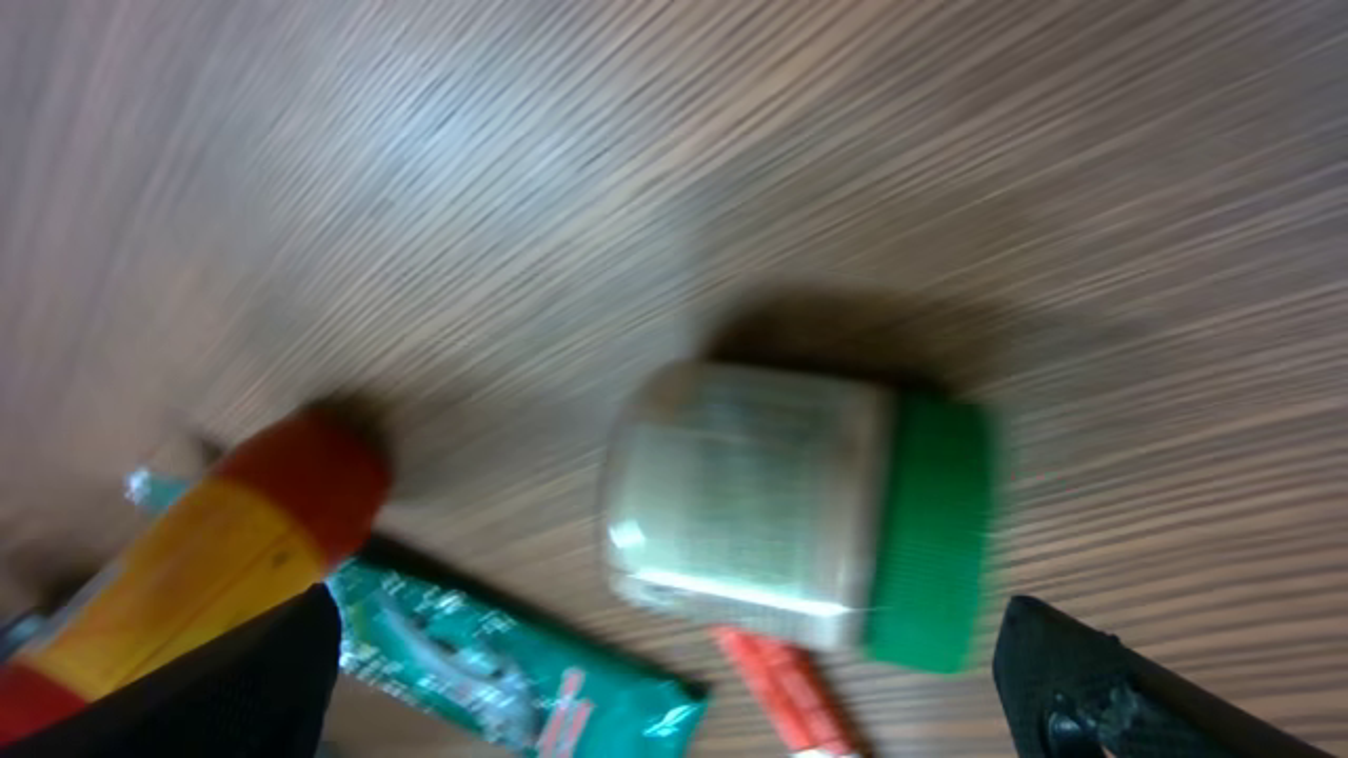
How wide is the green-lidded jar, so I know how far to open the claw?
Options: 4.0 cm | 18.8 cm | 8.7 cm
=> 8.7 cm
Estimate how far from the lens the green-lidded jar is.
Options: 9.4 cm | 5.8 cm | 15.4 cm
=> 15.4 cm
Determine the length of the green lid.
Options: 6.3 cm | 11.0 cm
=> 6.3 cm
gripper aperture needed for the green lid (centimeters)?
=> 2.3 cm.
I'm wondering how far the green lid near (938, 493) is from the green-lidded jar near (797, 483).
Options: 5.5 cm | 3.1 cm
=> 3.1 cm
